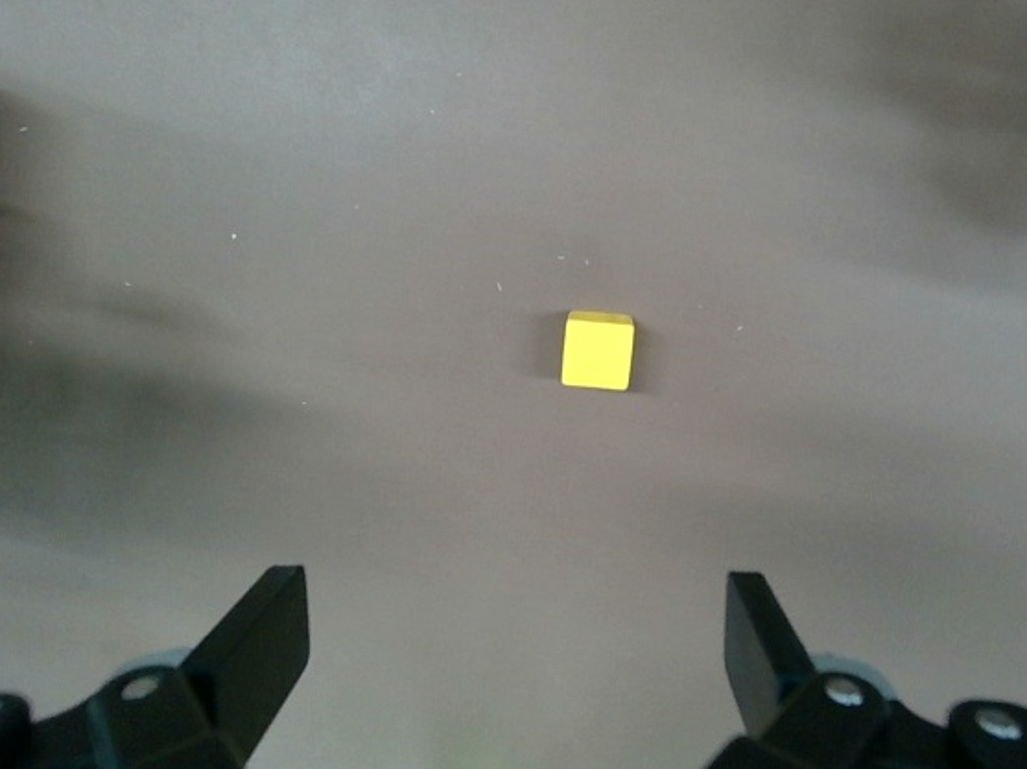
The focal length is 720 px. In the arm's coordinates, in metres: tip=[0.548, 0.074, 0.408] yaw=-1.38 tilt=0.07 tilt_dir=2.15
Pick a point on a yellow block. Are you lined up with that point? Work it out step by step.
Yellow block: pixel (596, 353)
Spot straight below the gripper: (584, 340)
Gap right in the image ≈ 0.008 m
Gap up in the image ≈ -0.010 m
Image right, in the arm's axes = (cos(yaw), sin(yaw)) = (cos(-1.38), sin(-1.38)) = (0.190, -0.982)
Image up, in the arm's axes = (-sin(yaw), cos(yaw)) = (0.982, 0.190)
Move = gap right × image right + gap up × image up = 0.008 × (0.190, -0.982) + (-0.010) × (0.982, 0.190) = (-0.008, -0.010) m
Target = tip + move = (0.548, 0.074) + (-0.008, -0.010) = (0.540, 0.064) m
Length of the move = √((-0.008)² + (-0.010)²) = 0.013 m
Lined up (within 0.02 m)? 0.013 < 0.02, so yes
